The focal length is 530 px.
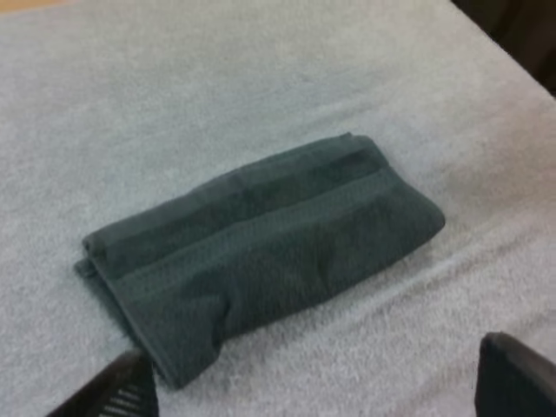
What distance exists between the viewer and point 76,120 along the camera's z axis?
453 mm

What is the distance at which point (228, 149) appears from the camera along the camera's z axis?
1.551ft

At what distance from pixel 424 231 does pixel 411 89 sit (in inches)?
7.21

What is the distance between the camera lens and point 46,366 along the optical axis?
0.341 metres

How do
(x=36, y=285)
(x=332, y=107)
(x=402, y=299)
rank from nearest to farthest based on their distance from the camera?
(x=36, y=285)
(x=402, y=299)
(x=332, y=107)

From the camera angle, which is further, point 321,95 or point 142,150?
point 321,95

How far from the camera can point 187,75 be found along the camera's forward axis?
0.512m

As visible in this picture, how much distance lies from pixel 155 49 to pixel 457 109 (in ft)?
1.050

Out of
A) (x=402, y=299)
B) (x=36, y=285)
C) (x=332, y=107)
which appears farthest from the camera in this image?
(x=332, y=107)

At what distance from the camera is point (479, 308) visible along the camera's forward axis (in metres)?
0.438

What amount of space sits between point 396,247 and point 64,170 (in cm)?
27.9

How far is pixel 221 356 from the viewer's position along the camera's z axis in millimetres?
369

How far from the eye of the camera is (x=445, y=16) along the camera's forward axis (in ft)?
2.182

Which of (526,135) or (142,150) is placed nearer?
(142,150)

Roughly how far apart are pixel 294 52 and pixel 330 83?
54 millimetres

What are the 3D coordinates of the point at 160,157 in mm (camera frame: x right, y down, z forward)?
(-109, -51, 452)

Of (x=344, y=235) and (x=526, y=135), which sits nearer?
(x=344, y=235)

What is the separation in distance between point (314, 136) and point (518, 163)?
215mm

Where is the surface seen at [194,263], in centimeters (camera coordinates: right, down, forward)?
(-7.2, 3.5, 40.3)

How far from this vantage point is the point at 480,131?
56.2 cm

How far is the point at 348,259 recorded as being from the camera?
0.436 metres

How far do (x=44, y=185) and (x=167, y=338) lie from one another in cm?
15.7

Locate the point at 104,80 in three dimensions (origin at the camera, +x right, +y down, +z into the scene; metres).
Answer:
(-0.167, -0.124, 0.484)
